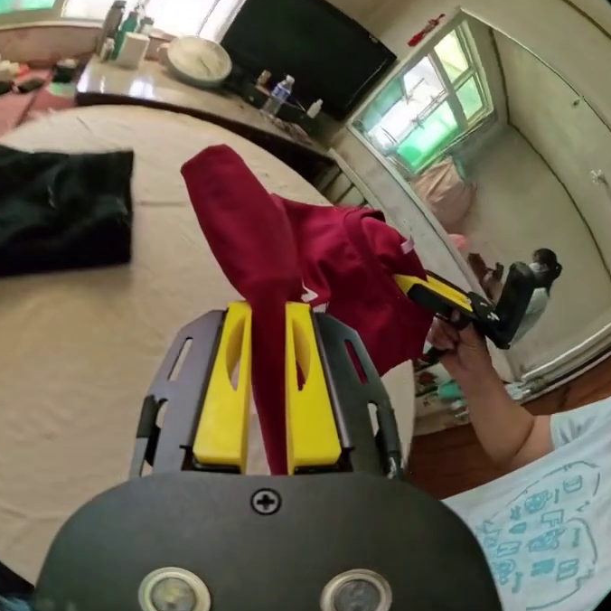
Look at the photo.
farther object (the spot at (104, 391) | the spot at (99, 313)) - the spot at (99, 313)
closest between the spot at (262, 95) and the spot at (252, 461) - the spot at (252, 461)
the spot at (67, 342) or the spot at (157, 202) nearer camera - the spot at (67, 342)
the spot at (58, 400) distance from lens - 198 mm
